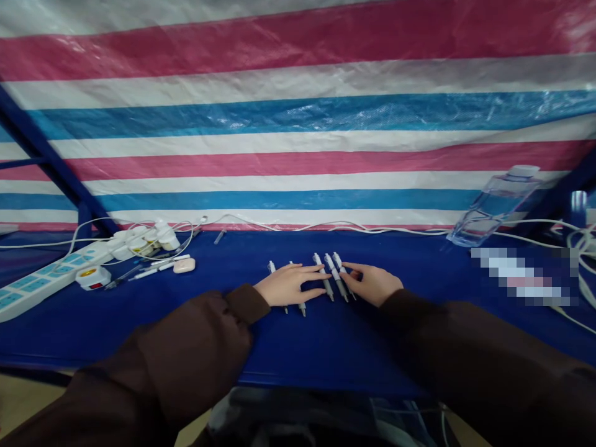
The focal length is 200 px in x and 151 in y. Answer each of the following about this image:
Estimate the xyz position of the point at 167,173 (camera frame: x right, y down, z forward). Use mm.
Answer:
(-344, -174, 475)

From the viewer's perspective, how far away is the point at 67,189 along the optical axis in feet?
1.403

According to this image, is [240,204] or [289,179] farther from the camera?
[240,204]

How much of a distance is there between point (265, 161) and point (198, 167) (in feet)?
0.579

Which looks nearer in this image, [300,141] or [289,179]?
[300,141]

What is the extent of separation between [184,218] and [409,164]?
2.087 ft

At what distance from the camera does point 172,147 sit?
443 millimetres

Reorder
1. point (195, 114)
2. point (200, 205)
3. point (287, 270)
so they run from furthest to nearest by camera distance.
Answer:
point (200, 205)
point (195, 114)
point (287, 270)

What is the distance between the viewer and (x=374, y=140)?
0.437m

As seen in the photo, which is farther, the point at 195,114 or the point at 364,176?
the point at 364,176

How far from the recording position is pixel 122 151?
42.5cm

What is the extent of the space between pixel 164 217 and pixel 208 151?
1.017 feet

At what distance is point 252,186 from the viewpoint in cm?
51.8

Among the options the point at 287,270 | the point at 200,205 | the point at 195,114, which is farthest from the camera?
the point at 200,205

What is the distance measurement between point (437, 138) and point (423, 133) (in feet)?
0.115

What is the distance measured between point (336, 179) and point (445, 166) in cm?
24.3

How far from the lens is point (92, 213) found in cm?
48.1

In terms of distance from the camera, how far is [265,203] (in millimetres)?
566

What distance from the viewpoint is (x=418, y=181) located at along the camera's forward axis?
0.521 metres

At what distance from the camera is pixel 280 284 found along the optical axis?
0.319 metres

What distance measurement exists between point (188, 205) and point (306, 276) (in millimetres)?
449

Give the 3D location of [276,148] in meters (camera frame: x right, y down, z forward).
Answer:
(-0.052, -0.236, 0.462)

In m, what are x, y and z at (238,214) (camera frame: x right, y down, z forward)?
(-0.182, -0.035, 0.578)
